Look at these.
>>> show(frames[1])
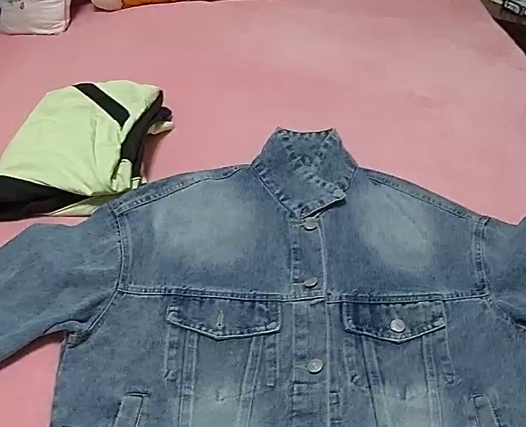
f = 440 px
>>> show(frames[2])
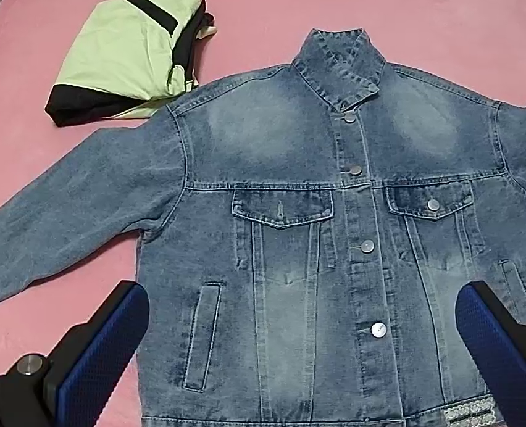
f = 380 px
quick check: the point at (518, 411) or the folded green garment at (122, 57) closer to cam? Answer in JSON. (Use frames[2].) {"answer": "point at (518, 411)"}
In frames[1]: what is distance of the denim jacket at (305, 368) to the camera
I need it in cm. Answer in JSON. {"answer_cm": 43.4}
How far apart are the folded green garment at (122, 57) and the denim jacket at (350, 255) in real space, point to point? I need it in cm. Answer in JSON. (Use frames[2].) {"answer_cm": 49.3}
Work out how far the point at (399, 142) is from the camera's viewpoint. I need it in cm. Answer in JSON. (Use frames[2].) {"answer_cm": 51.9}
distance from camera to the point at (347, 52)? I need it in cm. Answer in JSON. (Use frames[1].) {"answer_cm": 98.9}
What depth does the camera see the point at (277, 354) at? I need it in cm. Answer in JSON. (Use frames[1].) {"answer_cm": 44.9}
